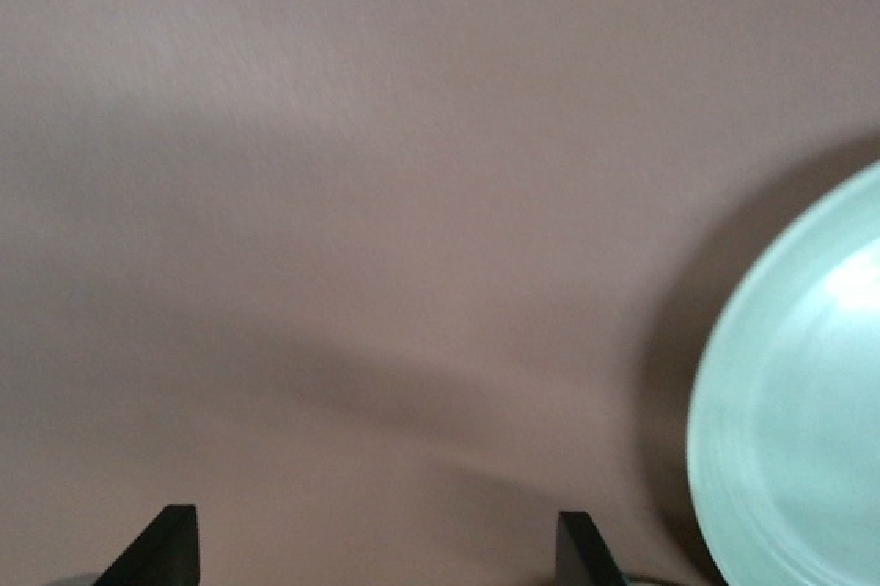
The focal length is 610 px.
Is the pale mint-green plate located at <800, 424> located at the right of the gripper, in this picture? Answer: yes
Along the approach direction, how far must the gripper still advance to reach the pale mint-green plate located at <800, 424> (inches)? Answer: 2.0 inches
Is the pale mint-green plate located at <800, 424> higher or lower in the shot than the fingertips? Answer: higher
